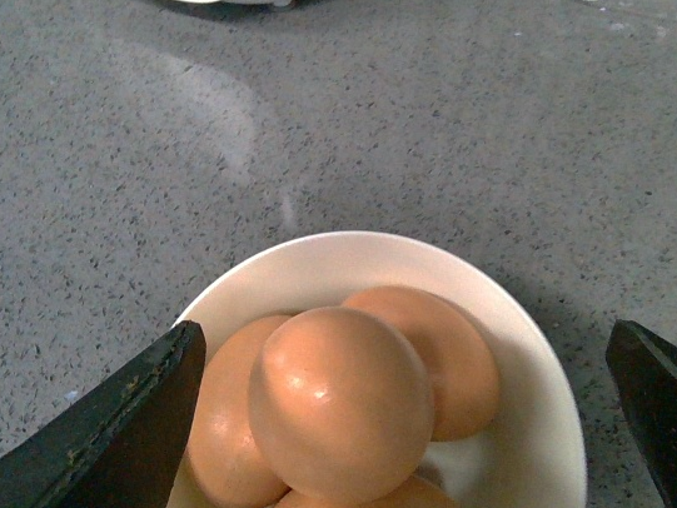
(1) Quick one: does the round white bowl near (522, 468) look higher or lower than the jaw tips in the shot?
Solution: In the shot, the round white bowl near (522, 468) appears lower than the jaw tips.
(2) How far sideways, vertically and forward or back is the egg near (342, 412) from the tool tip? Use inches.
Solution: 0.4in to the left, 0.5in down and 0.4in back in the hand's frame.
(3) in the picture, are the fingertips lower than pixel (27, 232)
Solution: Yes.
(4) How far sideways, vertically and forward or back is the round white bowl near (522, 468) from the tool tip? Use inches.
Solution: 1.5in to the right, 2.4in down and 0.4in forward in the hand's frame.
